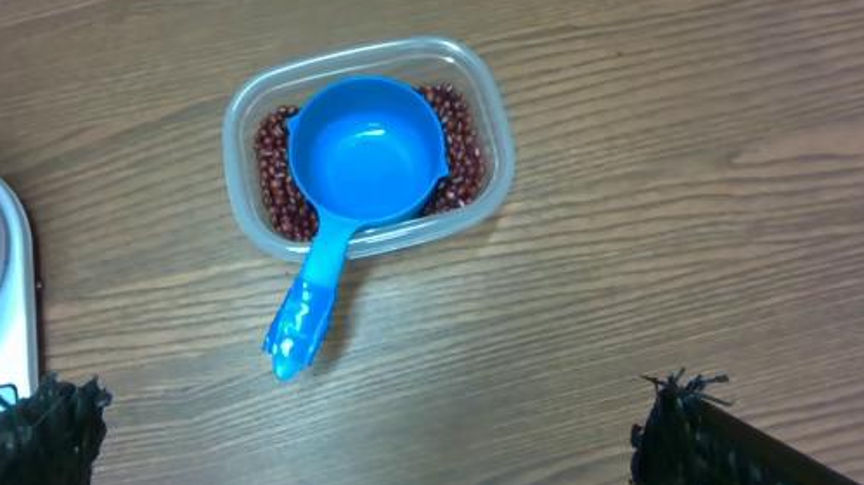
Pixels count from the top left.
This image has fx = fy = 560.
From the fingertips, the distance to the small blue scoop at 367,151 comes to 27.7 cm.
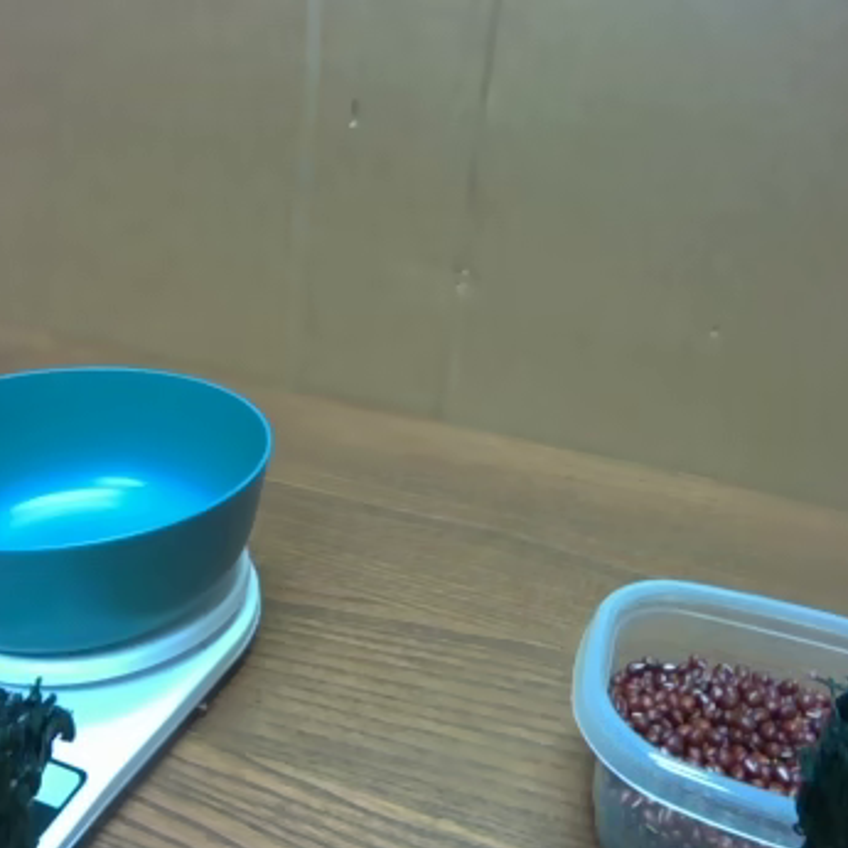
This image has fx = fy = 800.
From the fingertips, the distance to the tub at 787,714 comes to 26.0 cm.
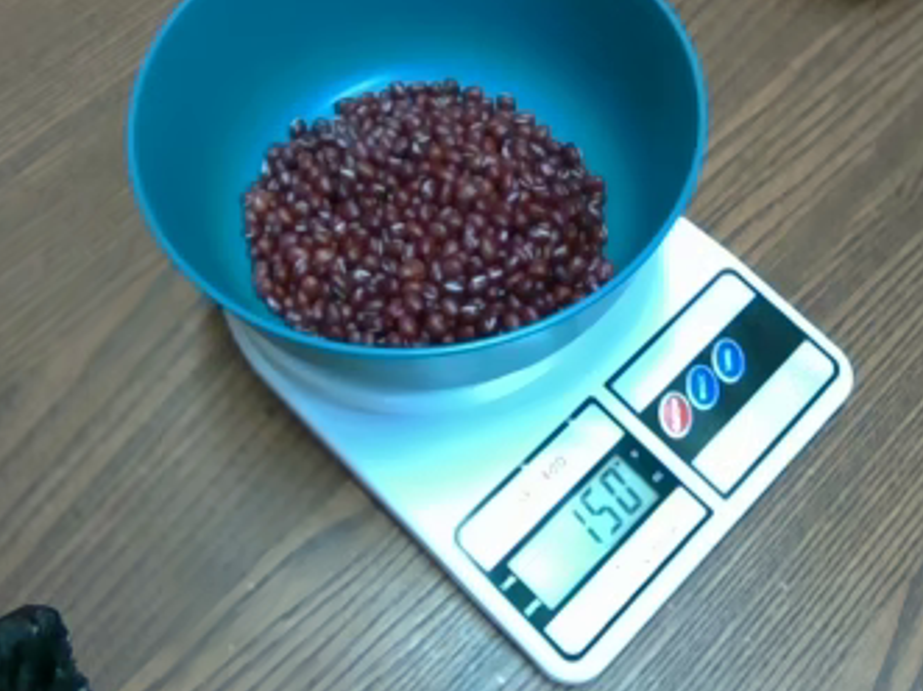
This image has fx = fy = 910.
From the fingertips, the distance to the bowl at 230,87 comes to 25.7 cm.
